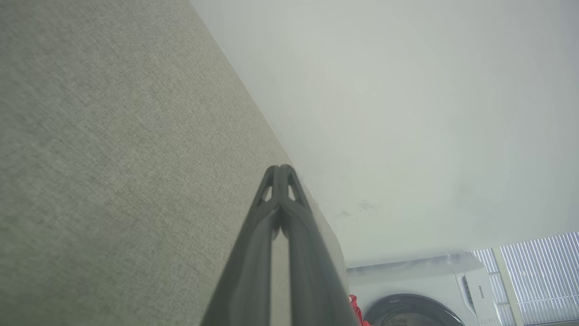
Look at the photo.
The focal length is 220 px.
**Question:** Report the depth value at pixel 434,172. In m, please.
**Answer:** 0.77

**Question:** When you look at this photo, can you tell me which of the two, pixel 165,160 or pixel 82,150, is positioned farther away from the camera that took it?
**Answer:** pixel 165,160

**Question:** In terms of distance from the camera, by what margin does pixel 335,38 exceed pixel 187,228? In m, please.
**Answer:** 0.35

